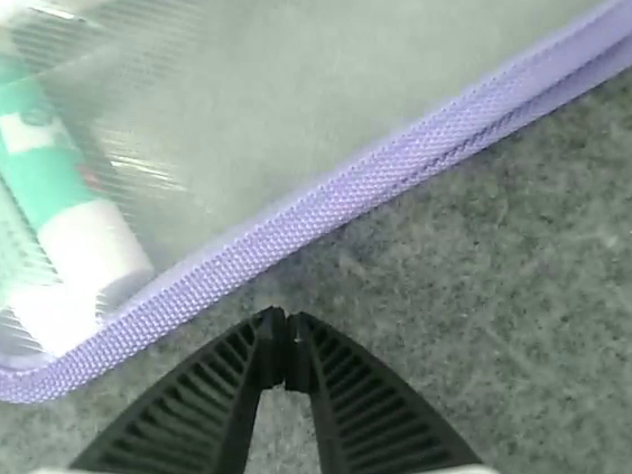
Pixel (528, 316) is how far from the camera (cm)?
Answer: Approx. 13.2 centimetres.
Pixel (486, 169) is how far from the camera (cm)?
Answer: Approx. 13.7 centimetres.
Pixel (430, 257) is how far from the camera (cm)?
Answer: Approx. 13.6 centimetres.
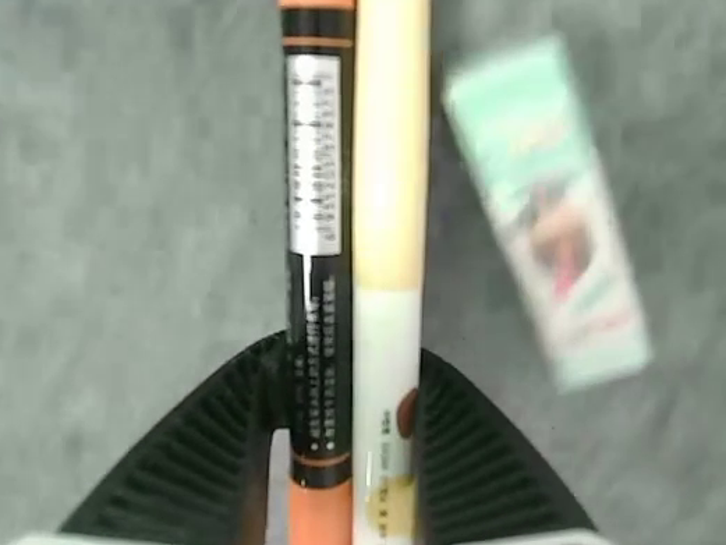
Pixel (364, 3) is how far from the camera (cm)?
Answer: Approx. 8.5 centimetres.
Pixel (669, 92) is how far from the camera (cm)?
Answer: Approx. 9.9 centimetres.
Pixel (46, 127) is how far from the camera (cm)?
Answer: Approx. 10.9 centimetres.
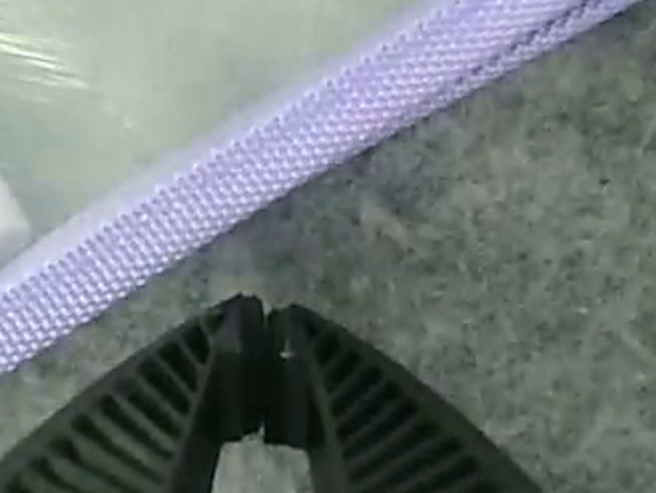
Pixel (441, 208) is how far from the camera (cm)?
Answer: Approx. 13.7 centimetres.
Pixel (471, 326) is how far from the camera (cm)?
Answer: Approx. 13.6 centimetres.
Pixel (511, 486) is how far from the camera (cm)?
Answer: Approx. 9.4 centimetres.
